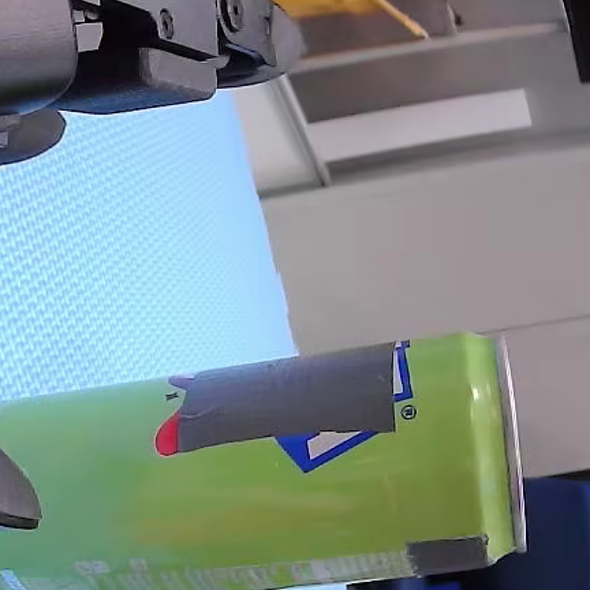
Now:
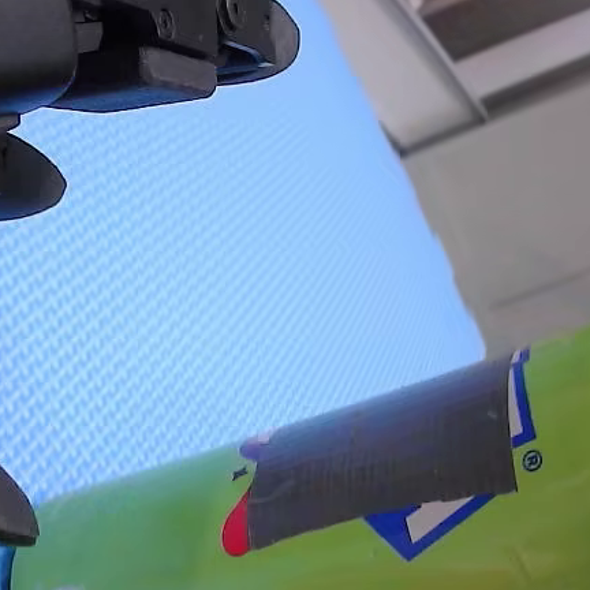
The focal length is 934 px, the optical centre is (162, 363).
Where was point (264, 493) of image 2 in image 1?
[193, 411]
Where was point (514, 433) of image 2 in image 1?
[396, 392]
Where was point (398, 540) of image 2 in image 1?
[299, 456]
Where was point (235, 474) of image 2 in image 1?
[167, 397]
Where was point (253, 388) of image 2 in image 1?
[126, 361]
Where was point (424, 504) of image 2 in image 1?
[322, 433]
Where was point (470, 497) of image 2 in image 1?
[358, 432]
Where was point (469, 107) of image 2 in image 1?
[313, 169]
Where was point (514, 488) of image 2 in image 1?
[393, 429]
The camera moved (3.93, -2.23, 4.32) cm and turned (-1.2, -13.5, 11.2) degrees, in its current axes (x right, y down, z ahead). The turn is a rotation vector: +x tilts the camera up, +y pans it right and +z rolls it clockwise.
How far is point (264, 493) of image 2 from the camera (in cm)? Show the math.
Same point in image 1: (193, 411)
Lens distortion: small
Without the rotation = (193, 411) rotated by (1.2, 13.5, -11.2) degrees = (425, 364)
Parallax in x = 425 - 264 = 161 px
Pixels from centre = 425 - 162 = 263 px
Depth = (focal length * move right - pixels from centre * move ahead) / parallax = (934 * 3.93 - 263 * 4.32) / 161 = (3670.62 - 1136.16) / 161 = 2534.46 / 161 = 15.7 cm
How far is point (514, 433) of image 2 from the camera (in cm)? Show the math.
Same point in image 1: (396, 392)
Lens distortion: too large to triangulate
Depth by eye ~ 13.1 cm
